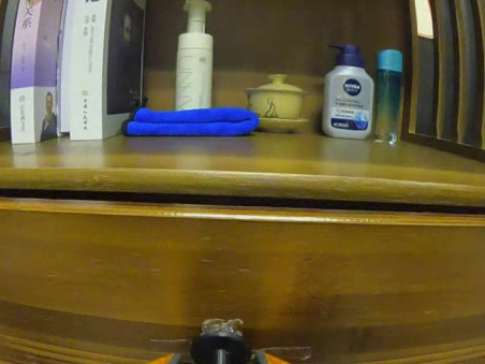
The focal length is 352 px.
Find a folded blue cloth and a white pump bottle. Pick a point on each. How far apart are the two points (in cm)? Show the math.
Folded blue cloth: pixel (191, 123), depth ≈ 34.5 cm
White pump bottle: pixel (194, 57), depth ≈ 36.7 cm
Gap in the image plane ≈ 10.3 cm
Depth gap = 36.7 − 34.5 = 2.2 cm
Distance = √(gap in the image plane² + depth gap²) = √(10.3² + 2.2²) = 10.5 cm
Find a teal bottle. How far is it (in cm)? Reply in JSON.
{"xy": [388, 95], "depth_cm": 38.7}
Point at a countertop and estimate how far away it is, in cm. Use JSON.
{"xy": [230, 170], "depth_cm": 16.8}
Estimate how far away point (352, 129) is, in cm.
39.8
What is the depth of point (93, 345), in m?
0.170
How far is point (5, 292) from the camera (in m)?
0.163
